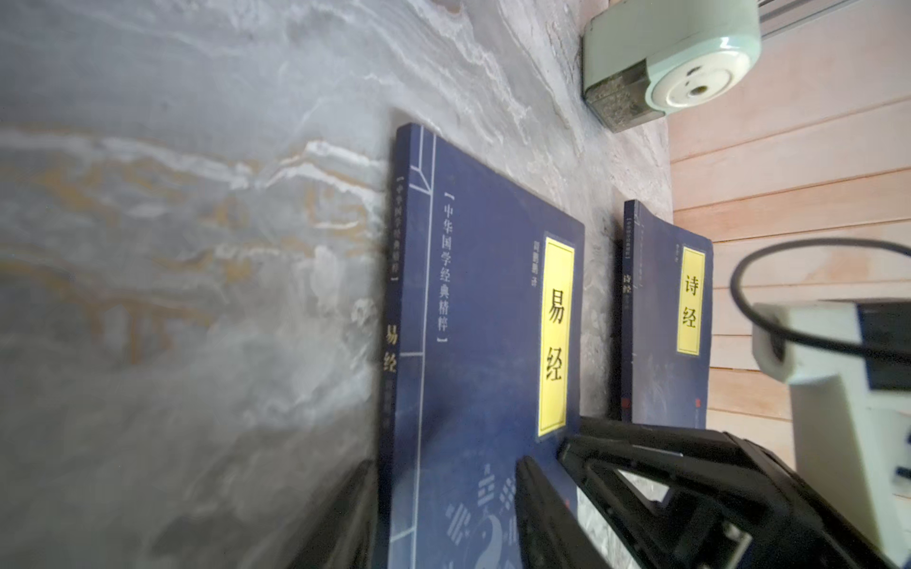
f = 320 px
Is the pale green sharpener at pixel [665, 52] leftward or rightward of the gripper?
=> Easy: right.
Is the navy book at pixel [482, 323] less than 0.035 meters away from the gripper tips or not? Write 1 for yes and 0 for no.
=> 0
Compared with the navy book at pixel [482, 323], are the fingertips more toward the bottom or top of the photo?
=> The fingertips are nearer the bottom of the photo than the navy book at pixel [482, 323].
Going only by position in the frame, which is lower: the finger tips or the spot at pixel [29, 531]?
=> In the frame, the spot at pixel [29, 531] appears lower than the finger tips.
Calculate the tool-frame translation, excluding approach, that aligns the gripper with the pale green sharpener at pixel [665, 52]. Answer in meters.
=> It's 0.126 meters to the right and 0.120 meters up.
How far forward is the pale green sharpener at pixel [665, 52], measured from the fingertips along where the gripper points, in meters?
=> About 0.160 meters.
